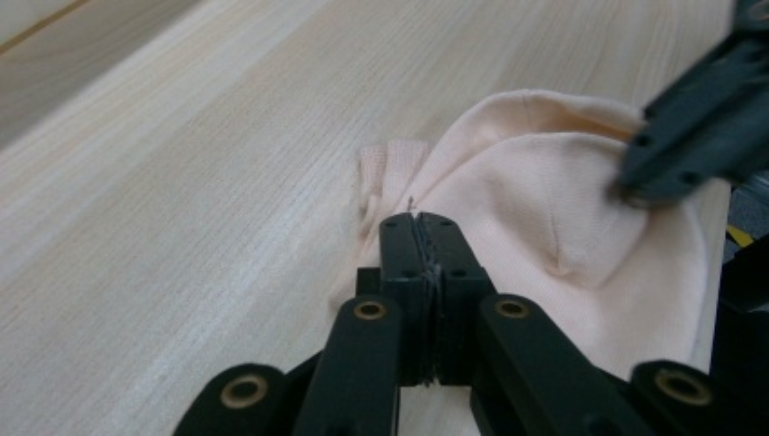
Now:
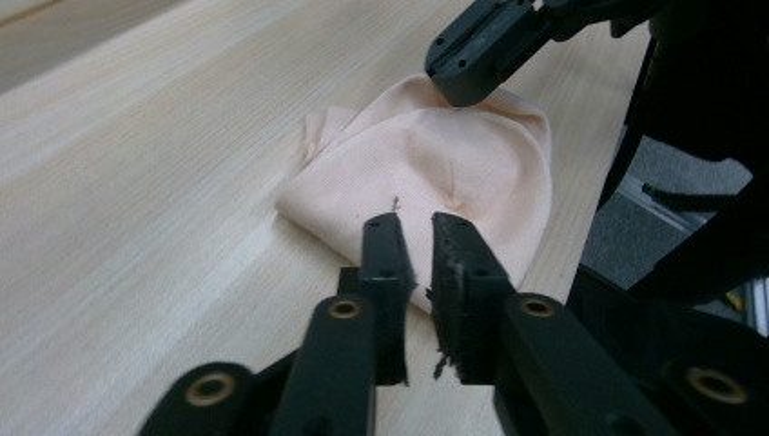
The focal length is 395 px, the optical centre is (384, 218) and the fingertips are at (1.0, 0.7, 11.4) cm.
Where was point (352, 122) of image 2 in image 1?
[422, 166]
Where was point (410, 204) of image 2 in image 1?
[502, 273]
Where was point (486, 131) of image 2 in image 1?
[595, 164]
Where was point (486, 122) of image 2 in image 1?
[593, 150]
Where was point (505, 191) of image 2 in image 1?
[630, 245]
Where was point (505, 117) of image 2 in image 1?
[611, 138]
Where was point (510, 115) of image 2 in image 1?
[616, 133]
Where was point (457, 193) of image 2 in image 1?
[565, 258]
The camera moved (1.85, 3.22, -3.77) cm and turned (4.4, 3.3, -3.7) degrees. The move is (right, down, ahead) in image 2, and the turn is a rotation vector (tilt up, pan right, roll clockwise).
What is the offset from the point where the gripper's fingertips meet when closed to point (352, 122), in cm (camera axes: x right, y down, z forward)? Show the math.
Same point in image 1: (422, 166)
Lens distortion: small
Corrected for the turn = (422, 166) rotated by (-4.4, -3.3, 3.7) degrees = (401, 199)
Shift in y = 199 - 122 = 77 px
Pixels from centre = 199 - 218 = -19 px
Depth = (focal length * move down - pixels from centre * move ahead) / shift = (395 * 3.22 - (-19) * (-3.77)) / 77 = (1271.9 - 71.63) / 77 = 1200.27 / 77 = 15.6 cm
Right of the camera = (x - centre x) * depth / focal length = (352 - 384) * 15.6 / 395 = -1.3 cm
Down from the camera = (y - centre y) * depth / focal length = (122 - 218) * 15.6 / 395 = -3.8 cm
Offset = (right, down, depth) - fingertips = (-1.3, -3.8, 15.6) - (1.0, 0.7, 11.4) = (-2.3, -4.5, 4.2) cm
Would closing now pinch that exact spot? no
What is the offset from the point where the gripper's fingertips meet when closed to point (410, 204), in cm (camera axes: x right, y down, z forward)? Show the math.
Same point in image 1: (502, 273)
Lens distortion: small
Corrected for the turn = (502, 273) rotated by (-4.4, -3.3, 3.7) degrees = (474, 310)
Shift in y = 310 - 204 = 106 px
Pixels from centre = 310 - 218 = 92 px
Depth = (focal length * move down - pixels from centre * move ahead) / shift = (395 * 3.22 - 92 * (-3.77)) / 106 = (1271.9 - (-346.84)) / 106 = 1618.74 / 106 = 15.3 cm
Right of the camera = (x - centre x) * depth / focal length = (410 - 384) * 15.3 / 395 = 1.0 cm
Down from the camera = (y - centre y) * depth / focal length = (204 - 218) * 15.3 / 395 = -0.5 cm
Offset = (right, down, depth) - fingertips = (1.0, -0.5, 15.3) - (1.0, 0.7, 11.4) = (0.0, -1.2, 3.9) cm
Would closing now pinch that exact spot? no
